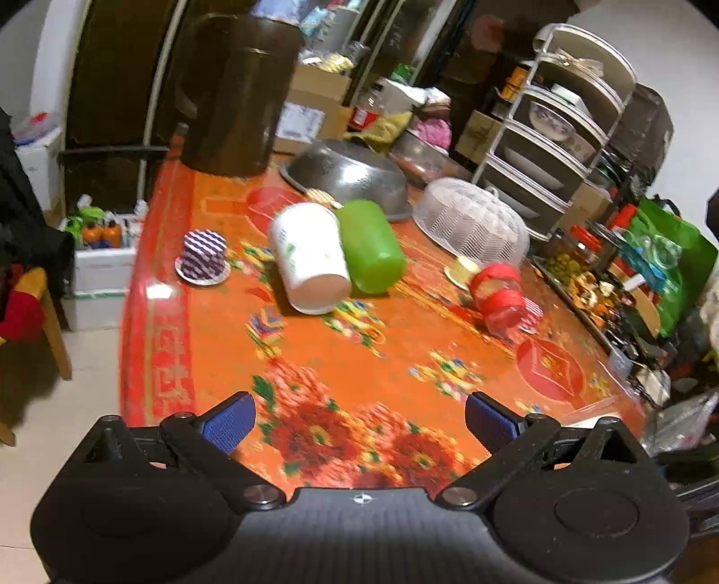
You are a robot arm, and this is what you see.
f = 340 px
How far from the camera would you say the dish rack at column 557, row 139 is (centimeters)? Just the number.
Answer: 52.9
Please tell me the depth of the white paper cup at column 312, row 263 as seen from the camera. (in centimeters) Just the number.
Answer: 25.6
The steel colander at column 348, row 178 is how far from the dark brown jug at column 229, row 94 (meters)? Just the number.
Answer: 0.227
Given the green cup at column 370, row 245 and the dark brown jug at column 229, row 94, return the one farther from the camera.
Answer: dark brown jug
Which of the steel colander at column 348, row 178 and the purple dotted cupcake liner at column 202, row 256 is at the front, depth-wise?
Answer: purple dotted cupcake liner
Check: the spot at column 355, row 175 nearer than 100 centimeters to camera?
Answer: Yes.
